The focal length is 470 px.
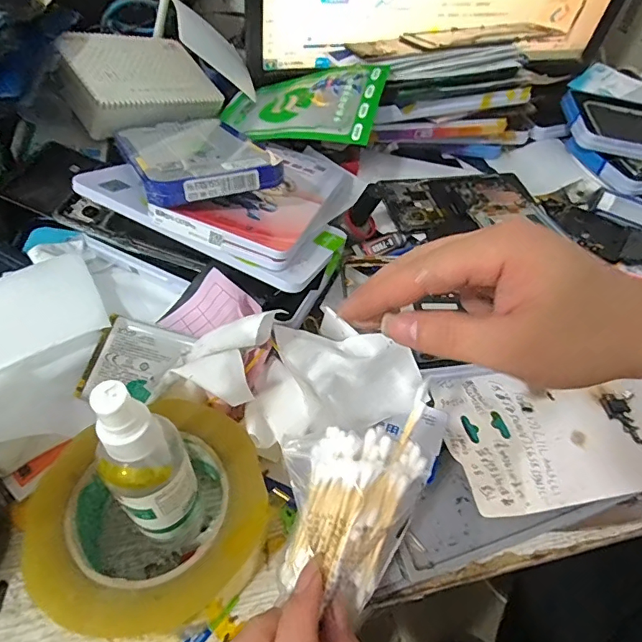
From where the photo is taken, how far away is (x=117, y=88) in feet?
1.358

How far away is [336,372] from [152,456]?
0.464ft

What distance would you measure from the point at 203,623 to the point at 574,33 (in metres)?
0.700

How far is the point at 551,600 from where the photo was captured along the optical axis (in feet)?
1.894

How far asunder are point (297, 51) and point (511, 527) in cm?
47.5

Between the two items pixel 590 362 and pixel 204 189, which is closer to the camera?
pixel 590 362

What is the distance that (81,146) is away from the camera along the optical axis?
0.427 m

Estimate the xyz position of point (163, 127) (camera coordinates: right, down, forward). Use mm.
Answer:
(-140, -172, 420)

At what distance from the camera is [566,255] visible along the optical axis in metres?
0.203

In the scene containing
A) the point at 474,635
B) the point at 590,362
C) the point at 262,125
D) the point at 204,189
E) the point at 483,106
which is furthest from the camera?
the point at 474,635

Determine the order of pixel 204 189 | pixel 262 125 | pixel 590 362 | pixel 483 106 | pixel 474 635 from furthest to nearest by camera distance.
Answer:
pixel 474 635 → pixel 483 106 → pixel 262 125 → pixel 204 189 → pixel 590 362

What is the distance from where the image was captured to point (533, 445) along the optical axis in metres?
0.321

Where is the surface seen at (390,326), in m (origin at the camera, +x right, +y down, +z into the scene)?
(0.035, 0.003, 0.237)

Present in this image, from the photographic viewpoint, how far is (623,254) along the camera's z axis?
44.1 centimetres

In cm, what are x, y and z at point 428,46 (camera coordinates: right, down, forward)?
(10.7, -27.1, 46.6)

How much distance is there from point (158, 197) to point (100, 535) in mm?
208

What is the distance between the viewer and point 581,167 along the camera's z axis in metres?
0.501

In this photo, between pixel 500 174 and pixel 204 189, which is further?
pixel 500 174

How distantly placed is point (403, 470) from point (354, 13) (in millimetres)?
455

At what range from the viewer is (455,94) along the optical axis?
46.9cm

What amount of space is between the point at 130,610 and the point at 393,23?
0.548 meters

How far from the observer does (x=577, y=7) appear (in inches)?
21.11

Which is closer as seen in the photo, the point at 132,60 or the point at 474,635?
the point at 132,60
